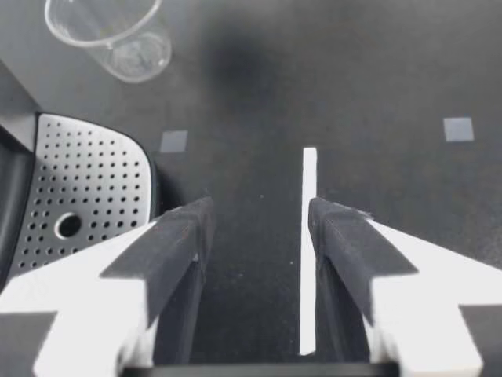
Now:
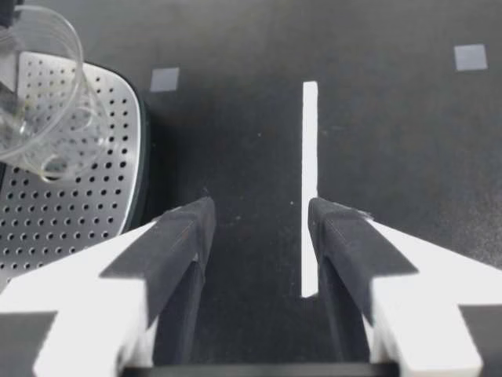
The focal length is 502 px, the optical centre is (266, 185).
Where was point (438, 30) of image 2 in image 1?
[428, 102]
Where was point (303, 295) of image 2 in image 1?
[301, 353]
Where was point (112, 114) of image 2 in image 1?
[125, 175]
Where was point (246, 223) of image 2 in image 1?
[248, 281]
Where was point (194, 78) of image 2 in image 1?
[201, 142]
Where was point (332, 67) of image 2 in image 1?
[330, 135]
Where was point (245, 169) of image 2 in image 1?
[247, 229]
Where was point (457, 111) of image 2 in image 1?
[446, 179]
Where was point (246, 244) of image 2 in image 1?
[248, 302]
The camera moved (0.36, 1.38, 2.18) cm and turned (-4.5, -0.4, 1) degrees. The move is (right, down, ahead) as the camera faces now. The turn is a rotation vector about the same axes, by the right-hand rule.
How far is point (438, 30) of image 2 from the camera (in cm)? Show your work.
Match in image 1: (428, 102)
Lens distortion: small
With the camera's turn undone = (428, 102) rotated by (4.5, 0.4, -1) degrees = (433, 58)
Shift in y = 58 - 30 = 28 px
Pixels from centre = 58 - 185 = -127 px
Depth = (focal length × move down - pixels from centre × move ahead) / shift = (502 × 1.38 - (-127) × 2.18) / 28 = (692.76 - (-276.86)) / 28 = 969.62 / 28 = 34.6 cm
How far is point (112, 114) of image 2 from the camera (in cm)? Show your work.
Match in image 1: (125, 175)
Lens distortion: small
With the camera's turn undone = (125, 175) rotated by (4.5, 0.4, -1) degrees = (128, 138)
Shift in y = 138 - 114 = 24 px
Pixels from centre = 138 - 185 = -47 px
Depth = (focal length × move down - pixels from centre × move ahead) / shift = (502 × 1.38 - (-47) × 2.18) / 24 = (692.76 - (-102.46)) / 24 = 795.22 / 24 = 33.1 cm
